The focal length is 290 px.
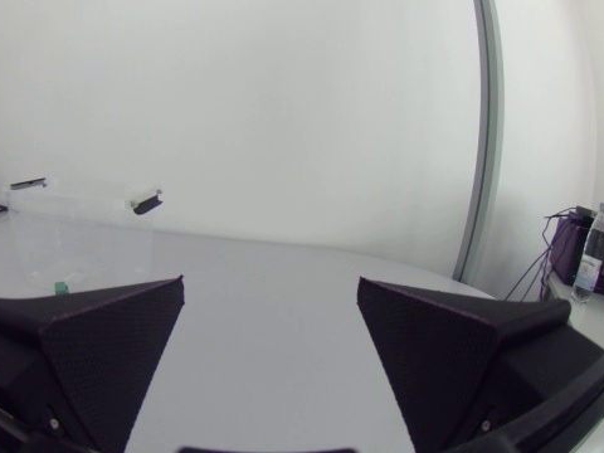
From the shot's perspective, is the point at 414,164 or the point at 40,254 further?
the point at 414,164

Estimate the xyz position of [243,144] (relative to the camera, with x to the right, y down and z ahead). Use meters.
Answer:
(-0.156, -0.223, 0.742)

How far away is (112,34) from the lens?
58.2 cm

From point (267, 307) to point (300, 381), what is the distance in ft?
0.58

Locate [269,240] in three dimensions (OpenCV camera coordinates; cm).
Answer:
(-9.2, 4.2, 82.1)

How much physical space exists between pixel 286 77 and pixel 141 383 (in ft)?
2.58

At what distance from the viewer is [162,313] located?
81 millimetres

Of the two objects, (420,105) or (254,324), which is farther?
(420,105)

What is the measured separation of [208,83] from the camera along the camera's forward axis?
68.2 cm

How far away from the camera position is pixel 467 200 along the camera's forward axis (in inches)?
34.70

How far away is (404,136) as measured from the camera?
2.610 ft

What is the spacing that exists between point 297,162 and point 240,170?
0.516 ft

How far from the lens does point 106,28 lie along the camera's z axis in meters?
0.57

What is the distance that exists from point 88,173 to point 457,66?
4.106ft

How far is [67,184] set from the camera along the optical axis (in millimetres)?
443

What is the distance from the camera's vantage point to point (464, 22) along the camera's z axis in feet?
2.33

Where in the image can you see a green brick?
[61,288]
